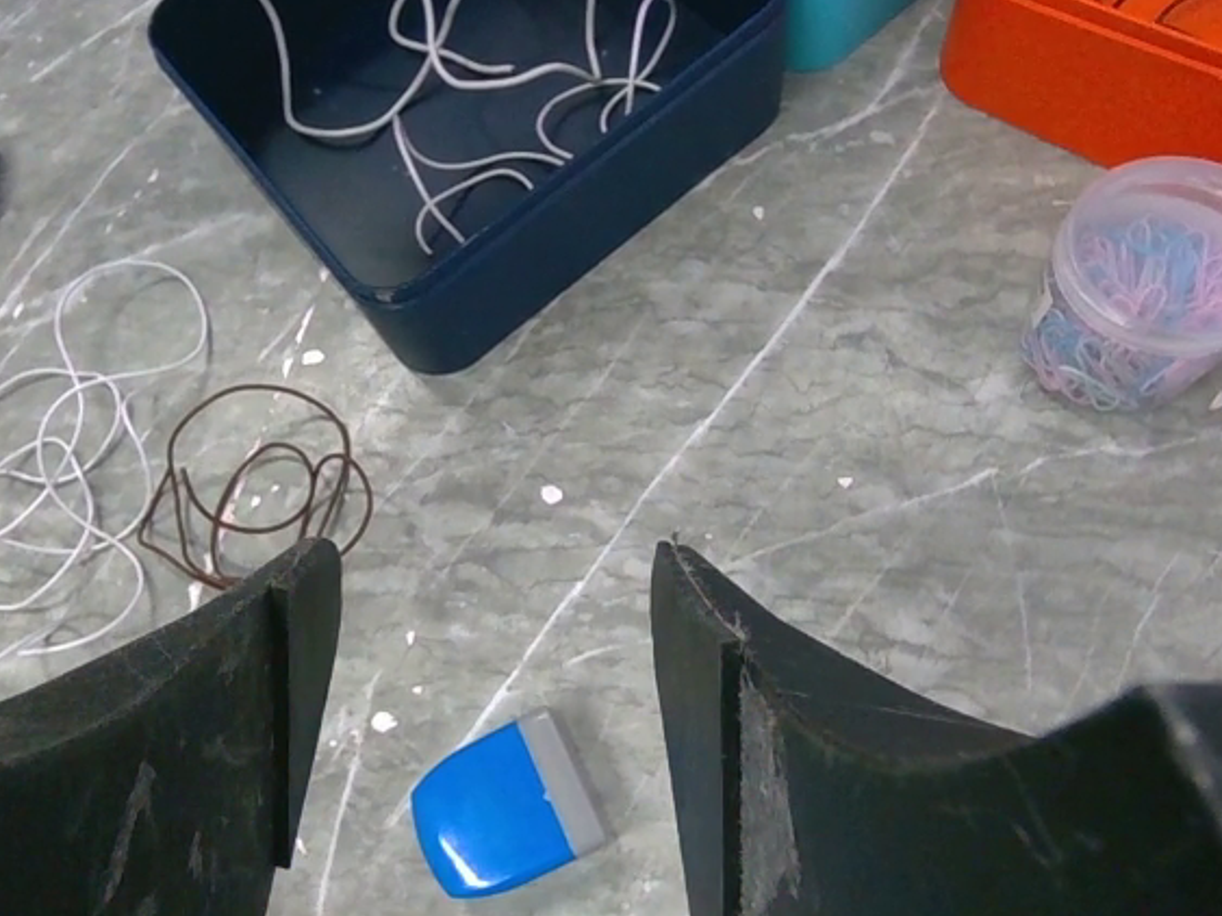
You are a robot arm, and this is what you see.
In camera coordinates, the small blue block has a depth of 274 millimeters.
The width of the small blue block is 52 millimeters.
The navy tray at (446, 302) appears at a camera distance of 311 millimeters.
